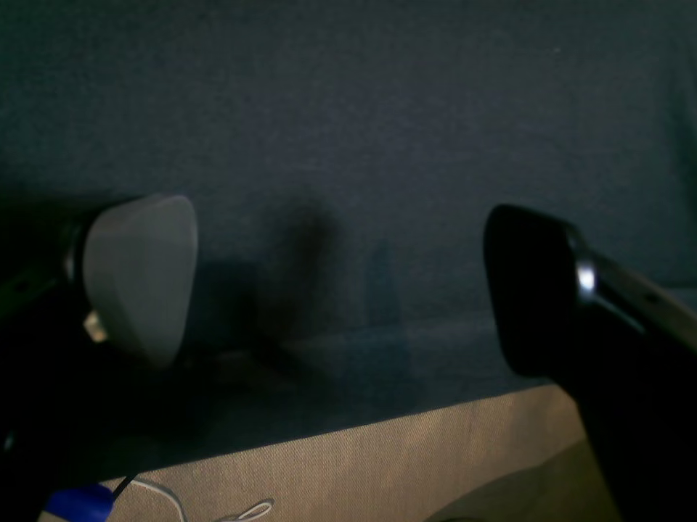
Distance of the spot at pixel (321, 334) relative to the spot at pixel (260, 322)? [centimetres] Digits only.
3.1
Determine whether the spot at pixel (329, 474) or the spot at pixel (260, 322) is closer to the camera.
spot at pixel (260, 322)
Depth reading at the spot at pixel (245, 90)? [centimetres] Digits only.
15.6
